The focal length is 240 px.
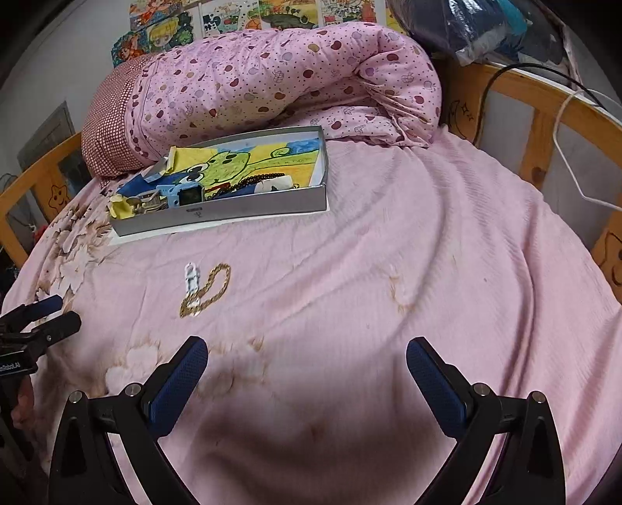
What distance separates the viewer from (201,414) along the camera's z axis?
13.1cm

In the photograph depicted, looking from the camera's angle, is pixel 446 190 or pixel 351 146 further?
pixel 351 146

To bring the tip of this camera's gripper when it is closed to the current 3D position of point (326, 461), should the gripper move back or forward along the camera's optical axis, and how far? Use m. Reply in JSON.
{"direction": "back", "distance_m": 0.023}

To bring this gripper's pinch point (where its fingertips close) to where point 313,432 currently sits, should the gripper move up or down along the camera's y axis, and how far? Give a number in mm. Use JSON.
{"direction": "down", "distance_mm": 61}

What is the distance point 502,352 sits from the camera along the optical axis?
123mm

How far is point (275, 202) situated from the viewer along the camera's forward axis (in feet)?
0.866

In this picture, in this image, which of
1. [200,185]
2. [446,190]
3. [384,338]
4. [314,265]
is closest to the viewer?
[384,338]

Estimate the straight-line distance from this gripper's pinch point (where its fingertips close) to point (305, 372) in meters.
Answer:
0.035

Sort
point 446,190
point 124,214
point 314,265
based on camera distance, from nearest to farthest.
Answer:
point 314,265, point 446,190, point 124,214

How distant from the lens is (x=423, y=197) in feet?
0.811

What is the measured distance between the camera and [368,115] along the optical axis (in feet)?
1.261

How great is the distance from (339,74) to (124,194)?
443 mm

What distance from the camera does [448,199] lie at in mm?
236

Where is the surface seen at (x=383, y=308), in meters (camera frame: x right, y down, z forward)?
(0.055, 0.027, 0.167)

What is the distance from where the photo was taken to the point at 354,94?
387 millimetres

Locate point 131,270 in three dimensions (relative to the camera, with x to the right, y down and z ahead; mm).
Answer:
(-221, 0, 243)

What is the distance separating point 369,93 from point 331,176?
23.6 centimetres

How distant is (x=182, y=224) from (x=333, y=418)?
29.3 centimetres

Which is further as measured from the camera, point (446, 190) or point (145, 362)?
point (446, 190)

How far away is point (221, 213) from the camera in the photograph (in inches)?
10.83

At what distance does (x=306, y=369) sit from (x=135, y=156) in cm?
61.8

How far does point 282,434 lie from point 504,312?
18.7cm

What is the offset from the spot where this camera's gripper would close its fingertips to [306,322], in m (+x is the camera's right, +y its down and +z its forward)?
(-0.002, 0.001, 0.041)

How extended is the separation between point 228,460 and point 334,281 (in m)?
0.155

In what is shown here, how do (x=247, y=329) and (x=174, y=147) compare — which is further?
(x=174, y=147)

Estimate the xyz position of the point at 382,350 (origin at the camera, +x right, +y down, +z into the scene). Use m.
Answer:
(0.050, 0.053, 0.147)

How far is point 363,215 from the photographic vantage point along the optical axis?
24.2 centimetres
